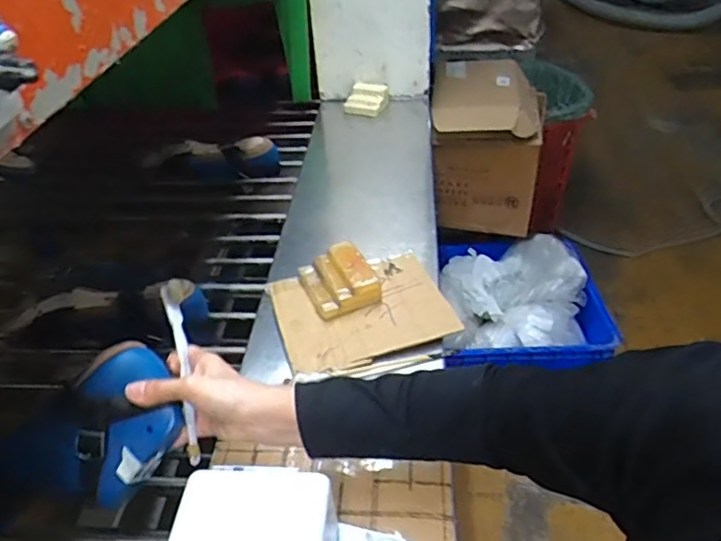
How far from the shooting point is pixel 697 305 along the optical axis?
1.948 metres

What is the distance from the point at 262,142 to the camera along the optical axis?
3.682 ft

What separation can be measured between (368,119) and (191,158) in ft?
1.259

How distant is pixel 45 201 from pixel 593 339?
124.9cm

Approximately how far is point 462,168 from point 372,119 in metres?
0.318

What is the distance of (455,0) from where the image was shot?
2.229 m

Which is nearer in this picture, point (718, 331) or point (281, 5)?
point (281, 5)

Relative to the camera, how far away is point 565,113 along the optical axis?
68.75 inches

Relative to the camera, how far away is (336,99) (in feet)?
4.422

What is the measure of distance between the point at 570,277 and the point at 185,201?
97.0cm

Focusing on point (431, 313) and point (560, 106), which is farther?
point (560, 106)

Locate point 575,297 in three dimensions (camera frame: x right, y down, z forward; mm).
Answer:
(551, 69, 1482)

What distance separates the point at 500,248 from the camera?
5.285 feet

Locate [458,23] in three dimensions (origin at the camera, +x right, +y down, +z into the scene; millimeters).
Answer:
(391, -983, 2303)

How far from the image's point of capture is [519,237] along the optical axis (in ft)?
5.182

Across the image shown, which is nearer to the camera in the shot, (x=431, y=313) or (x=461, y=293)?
(x=431, y=313)

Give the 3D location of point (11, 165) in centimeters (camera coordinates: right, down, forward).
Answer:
(-71.2, -21.4, 118.1)

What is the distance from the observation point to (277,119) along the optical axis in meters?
1.410

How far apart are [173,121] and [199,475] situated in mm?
1102

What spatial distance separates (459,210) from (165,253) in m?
0.778

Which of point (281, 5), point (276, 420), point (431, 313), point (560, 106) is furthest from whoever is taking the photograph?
point (560, 106)

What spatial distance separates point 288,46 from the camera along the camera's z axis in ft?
4.235

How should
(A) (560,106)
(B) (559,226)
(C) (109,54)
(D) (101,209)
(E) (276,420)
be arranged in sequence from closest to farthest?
(C) (109,54) → (E) (276,420) → (D) (101,209) → (A) (560,106) → (B) (559,226)
